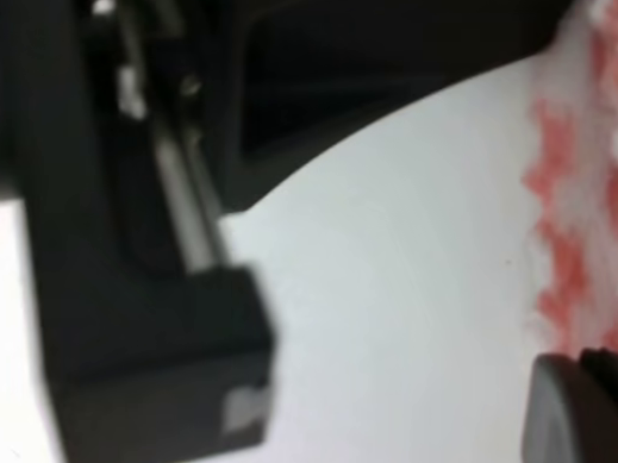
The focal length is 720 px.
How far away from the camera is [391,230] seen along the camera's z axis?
183 mm

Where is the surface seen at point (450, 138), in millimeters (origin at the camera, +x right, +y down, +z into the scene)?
(33, -22, 173)

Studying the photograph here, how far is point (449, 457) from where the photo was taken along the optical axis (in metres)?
0.180

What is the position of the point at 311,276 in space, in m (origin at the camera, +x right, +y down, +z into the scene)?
(0.001, 0.012, 0.198)

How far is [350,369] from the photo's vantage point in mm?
193

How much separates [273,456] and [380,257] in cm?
7.1

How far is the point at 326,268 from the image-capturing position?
0.195 metres

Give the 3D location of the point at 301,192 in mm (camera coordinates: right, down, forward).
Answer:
(-2, -11, 198)

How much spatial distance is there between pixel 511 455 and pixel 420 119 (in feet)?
0.272

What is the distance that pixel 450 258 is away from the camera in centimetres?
17.6

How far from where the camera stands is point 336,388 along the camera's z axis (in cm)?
19.6

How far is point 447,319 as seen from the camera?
0.584 feet

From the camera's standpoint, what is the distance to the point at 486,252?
0.565 feet

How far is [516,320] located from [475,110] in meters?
0.050

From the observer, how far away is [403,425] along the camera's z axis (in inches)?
7.31

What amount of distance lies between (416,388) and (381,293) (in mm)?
25

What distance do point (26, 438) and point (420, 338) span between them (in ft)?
0.606
